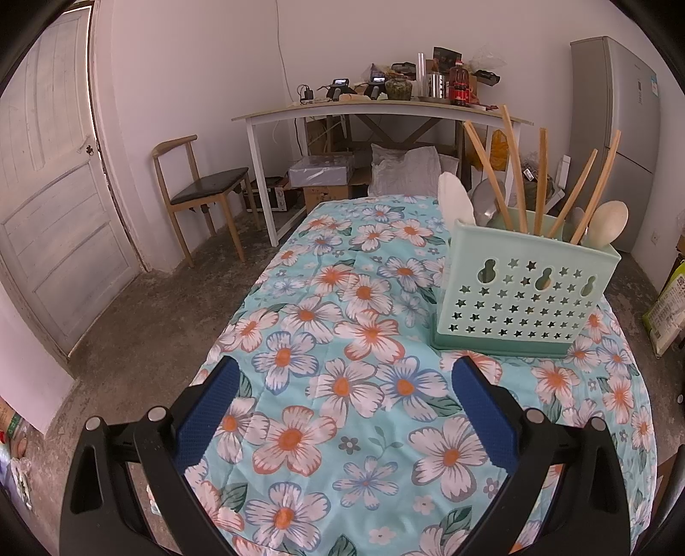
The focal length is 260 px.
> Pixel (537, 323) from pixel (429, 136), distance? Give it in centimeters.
183.9 centimeters.
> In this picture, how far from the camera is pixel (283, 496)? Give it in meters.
0.151 meters.
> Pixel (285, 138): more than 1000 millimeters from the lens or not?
Yes.
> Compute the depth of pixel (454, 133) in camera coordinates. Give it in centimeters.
153.8 centimeters.
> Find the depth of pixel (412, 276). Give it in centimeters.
32.3 centimeters.
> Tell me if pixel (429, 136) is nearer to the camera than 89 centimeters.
No.
